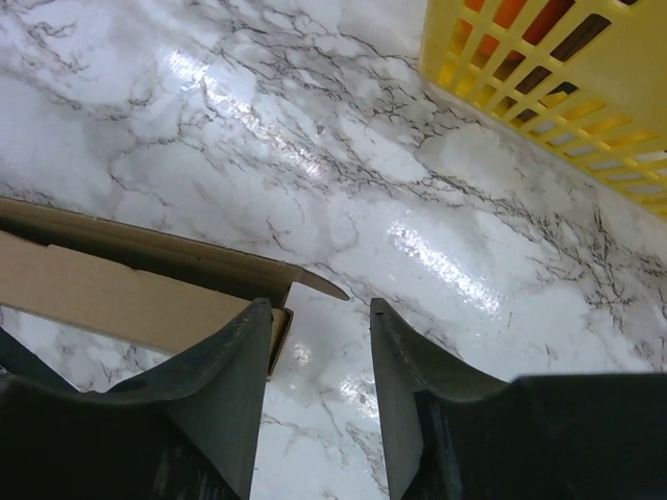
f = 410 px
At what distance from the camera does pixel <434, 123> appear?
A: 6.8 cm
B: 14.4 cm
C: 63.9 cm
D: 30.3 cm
D
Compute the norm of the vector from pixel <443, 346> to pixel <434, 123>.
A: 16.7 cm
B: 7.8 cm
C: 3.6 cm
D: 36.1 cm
A
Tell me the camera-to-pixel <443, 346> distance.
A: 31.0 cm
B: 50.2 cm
A
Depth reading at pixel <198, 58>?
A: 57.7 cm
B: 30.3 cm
B
